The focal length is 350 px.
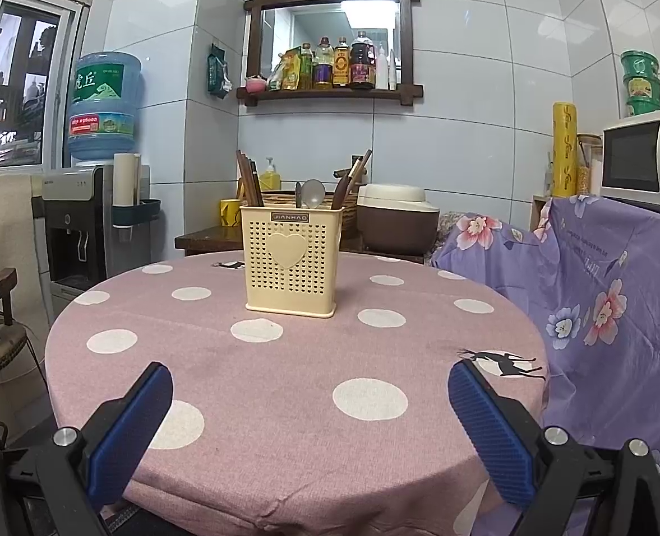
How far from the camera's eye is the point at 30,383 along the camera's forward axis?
888 millimetres

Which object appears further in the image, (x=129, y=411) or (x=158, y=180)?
(x=158, y=180)

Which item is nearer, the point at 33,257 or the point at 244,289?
the point at 244,289

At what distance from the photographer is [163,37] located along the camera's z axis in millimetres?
977

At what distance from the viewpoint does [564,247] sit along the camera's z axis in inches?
36.30

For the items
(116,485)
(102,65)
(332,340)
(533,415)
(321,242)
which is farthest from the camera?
(102,65)

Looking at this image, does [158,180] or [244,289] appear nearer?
[244,289]

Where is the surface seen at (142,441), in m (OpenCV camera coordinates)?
(-0.054, 0.051, 0.081)

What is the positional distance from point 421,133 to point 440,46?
0.410 metres

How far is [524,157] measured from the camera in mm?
1221

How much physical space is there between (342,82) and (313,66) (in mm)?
149

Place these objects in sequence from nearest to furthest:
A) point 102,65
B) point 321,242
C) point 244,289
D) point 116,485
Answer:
point 116,485, point 321,242, point 244,289, point 102,65

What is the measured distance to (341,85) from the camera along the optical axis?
122.4 cm

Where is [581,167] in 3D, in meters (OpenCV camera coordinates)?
(0.925, -0.360, 0.972)

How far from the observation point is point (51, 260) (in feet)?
3.151

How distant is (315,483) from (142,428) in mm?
167

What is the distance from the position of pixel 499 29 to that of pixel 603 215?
959 mm

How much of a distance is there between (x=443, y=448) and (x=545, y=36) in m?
1.666

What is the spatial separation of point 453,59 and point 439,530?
4.951ft

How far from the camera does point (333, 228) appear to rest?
0.467 meters

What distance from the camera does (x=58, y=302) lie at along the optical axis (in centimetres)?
98.7

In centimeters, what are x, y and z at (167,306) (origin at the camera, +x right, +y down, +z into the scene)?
(-25.8, 6.2, 50.6)

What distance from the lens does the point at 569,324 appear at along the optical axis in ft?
2.597
